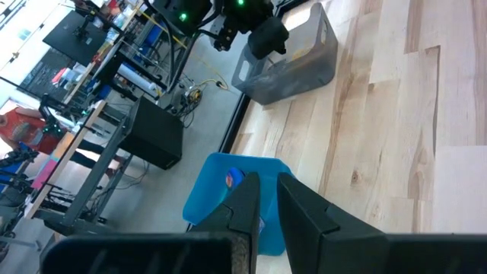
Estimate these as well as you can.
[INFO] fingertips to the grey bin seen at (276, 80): 386 mm
